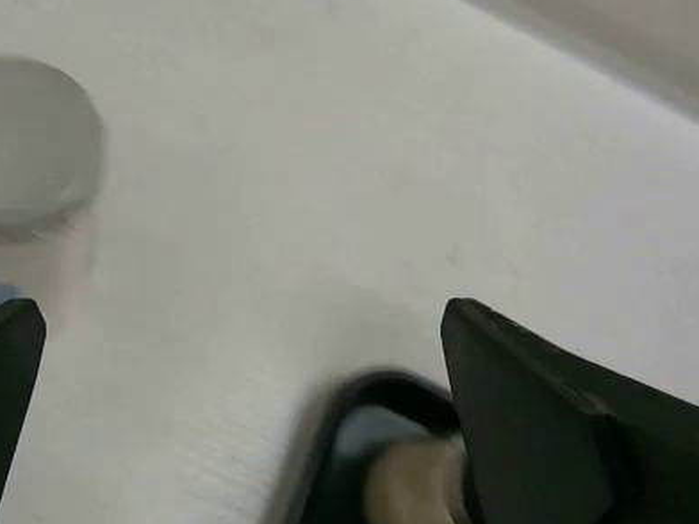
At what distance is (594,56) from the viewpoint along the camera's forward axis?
0.557 meters

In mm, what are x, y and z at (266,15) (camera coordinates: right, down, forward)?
(-55, -164, 453)

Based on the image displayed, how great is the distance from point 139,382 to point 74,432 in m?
0.039

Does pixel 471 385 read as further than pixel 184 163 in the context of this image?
No

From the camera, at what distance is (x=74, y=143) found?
213 millimetres

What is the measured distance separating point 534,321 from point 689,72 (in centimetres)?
26.2

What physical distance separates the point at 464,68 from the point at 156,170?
0.787 ft

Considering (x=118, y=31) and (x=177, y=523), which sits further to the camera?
(x=118, y=31)

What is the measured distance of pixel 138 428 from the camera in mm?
331

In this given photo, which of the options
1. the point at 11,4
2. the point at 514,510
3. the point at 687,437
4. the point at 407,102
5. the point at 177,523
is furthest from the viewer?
the point at 407,102

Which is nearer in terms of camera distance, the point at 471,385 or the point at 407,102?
the point at 471,385

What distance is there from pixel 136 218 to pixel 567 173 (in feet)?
0.984

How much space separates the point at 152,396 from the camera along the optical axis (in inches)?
13.32

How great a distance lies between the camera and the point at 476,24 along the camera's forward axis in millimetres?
524

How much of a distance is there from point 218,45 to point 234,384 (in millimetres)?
214

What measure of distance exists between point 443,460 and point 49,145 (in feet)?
0.677

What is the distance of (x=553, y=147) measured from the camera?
50.6cm

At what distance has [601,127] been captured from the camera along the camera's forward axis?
531 mm

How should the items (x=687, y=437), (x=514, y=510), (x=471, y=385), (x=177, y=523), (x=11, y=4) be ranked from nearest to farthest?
(x=687, y=437)
(x=514, y=510)
(x=471, y=385)
(x=177, y=523)
(x=11, y=4)

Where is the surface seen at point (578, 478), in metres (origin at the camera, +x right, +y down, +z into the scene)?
(0.028, 0.027, 0.091)

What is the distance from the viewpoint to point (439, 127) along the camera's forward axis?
1.550 ft

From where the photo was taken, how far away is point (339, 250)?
0.409 m

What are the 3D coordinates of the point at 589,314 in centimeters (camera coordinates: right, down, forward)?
(15.0, 3.3, 46.2)
